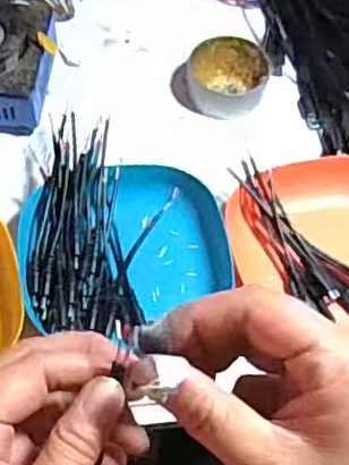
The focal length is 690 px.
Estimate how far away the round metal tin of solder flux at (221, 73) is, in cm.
55.6
